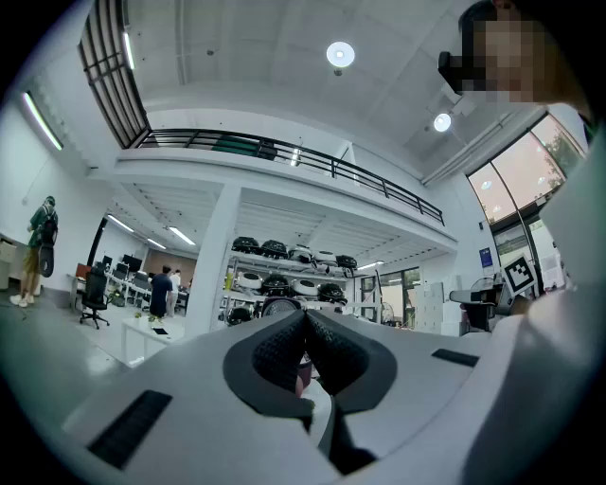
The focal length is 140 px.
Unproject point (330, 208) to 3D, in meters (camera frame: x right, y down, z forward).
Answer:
(0.399, -0.478, 1.976)

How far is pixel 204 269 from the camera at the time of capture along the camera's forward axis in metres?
1.226

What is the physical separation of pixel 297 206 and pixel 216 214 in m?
1.058

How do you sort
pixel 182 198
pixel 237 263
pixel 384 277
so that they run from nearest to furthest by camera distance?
pixel 237 263, pixel 182 198, pixel 384 277

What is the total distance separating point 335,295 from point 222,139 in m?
3.098

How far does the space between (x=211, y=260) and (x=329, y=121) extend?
398.5cm

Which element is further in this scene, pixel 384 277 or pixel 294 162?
pixel 384 277

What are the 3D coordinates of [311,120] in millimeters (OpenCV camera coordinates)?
(201, -2960, 2854)

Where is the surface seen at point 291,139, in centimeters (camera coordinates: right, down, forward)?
(-39.4, -351.0, 425.7)

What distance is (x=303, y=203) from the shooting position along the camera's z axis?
189.3cm

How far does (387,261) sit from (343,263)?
449.7cm

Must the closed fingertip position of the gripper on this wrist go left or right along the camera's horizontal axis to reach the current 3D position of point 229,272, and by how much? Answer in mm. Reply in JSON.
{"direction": "left", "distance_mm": 795}

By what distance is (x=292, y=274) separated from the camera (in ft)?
7.144

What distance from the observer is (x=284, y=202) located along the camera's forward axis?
189.9cm

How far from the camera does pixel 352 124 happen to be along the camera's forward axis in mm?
3156

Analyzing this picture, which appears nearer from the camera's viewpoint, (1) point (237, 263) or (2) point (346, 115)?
(1) point (237, 263)

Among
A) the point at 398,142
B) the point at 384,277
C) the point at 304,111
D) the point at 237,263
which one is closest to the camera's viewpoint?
the point at 237,263

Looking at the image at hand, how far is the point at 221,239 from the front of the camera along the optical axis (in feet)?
4.471

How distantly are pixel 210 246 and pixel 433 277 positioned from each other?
554.2 centimetres

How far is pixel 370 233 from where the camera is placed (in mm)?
3138

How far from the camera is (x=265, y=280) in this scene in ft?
5.216

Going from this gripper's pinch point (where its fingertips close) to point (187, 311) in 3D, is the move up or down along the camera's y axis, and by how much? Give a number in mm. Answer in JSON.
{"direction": "down", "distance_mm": 593}

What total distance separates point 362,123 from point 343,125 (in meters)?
0.738

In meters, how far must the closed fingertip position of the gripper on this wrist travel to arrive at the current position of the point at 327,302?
1.625

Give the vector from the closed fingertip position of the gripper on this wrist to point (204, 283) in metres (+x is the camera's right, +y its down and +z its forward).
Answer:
(-0.951, 0.341, 1.074)

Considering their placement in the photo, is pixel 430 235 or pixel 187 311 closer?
pixel 187 311

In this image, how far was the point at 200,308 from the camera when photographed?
43.47 inches
